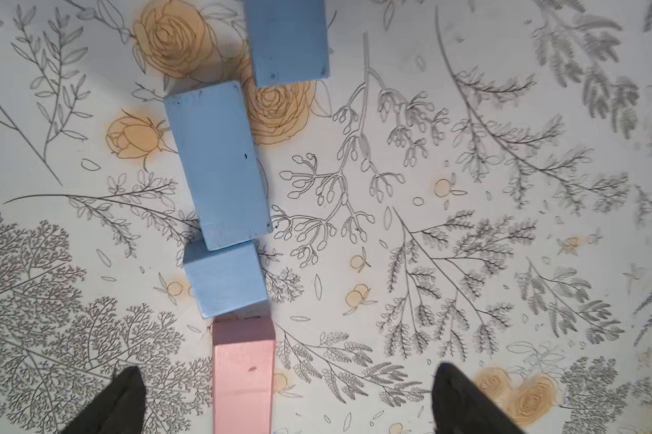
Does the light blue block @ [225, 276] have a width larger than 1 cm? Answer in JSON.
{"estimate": true}
